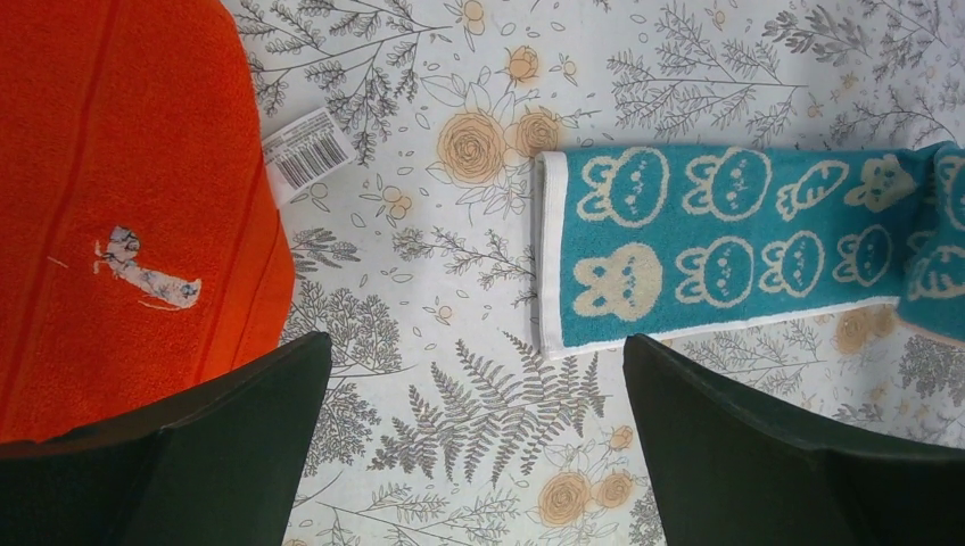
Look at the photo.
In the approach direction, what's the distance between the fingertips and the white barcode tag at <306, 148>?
0.120 meters
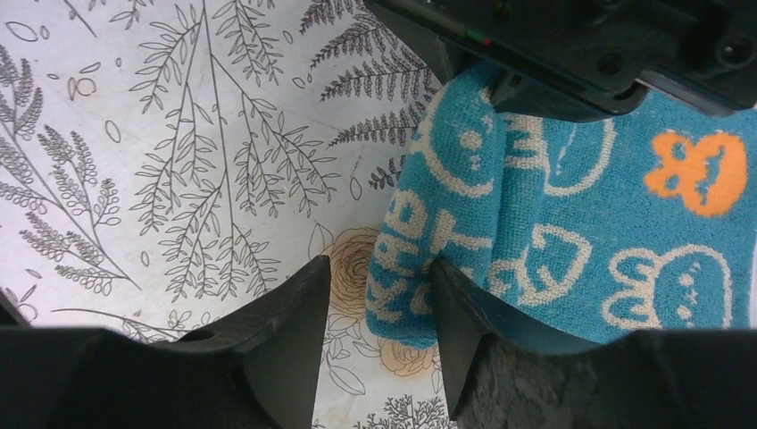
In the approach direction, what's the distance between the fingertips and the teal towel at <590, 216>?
0.027 meters
